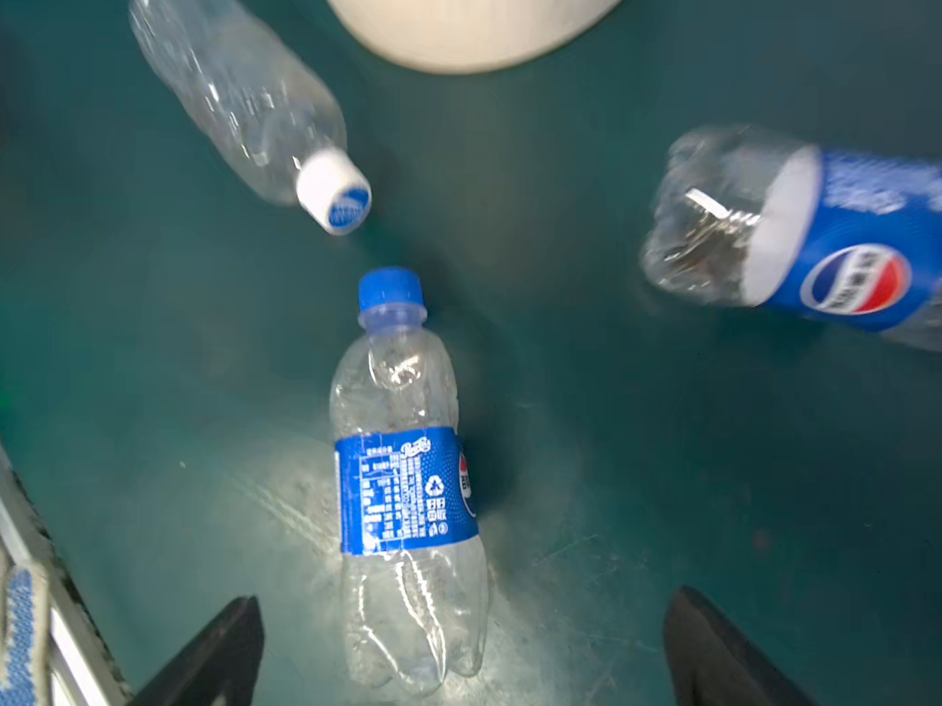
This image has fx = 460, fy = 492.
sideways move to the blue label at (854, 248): 13 cm right
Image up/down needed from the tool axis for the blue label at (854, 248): up
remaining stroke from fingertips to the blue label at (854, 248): 10 cm
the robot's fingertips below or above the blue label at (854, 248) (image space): below
